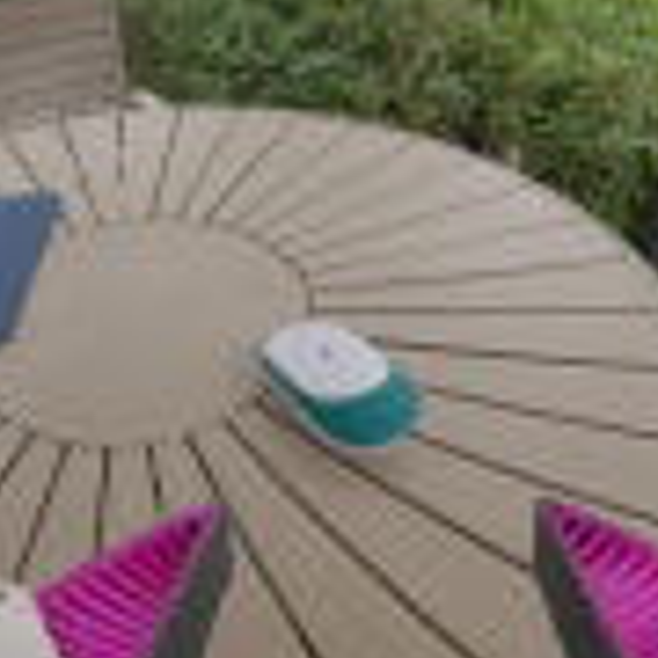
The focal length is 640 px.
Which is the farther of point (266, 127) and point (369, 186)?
point (266, 127)

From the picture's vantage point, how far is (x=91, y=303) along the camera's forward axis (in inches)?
16.27

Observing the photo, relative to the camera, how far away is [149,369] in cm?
36.5

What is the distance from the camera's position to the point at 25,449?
31.2 cm

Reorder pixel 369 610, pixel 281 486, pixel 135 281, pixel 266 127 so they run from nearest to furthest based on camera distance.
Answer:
pixel 369 610 < pixel 281 486 < pixel 135 281 < pixel 266 127

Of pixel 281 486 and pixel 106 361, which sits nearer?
pixel 281 486

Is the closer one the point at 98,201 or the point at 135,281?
the point at 135,281

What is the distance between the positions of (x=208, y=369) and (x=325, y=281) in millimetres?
117

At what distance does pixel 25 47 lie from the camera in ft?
3.246

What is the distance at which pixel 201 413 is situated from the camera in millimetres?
341

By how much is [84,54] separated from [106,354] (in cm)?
91.8

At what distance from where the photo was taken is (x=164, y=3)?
240.5 cm

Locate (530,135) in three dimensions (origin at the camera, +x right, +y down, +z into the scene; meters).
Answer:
(0.568, -0.547, 1.698)

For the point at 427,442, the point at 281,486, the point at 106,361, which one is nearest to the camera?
the point at 281,486

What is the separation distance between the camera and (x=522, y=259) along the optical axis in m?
0.481

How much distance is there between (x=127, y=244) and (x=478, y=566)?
34.5cm

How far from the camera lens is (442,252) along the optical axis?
48.2cm

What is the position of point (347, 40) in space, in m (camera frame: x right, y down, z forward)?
(0.051, -1.011, 2.094)

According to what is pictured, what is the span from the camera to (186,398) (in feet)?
1.144

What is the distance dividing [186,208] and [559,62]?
147.5cm

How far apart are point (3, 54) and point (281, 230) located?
83.5cm

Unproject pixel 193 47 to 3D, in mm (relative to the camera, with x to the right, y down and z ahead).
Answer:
(-569, -1121, 2377)

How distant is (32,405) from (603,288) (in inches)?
15.72
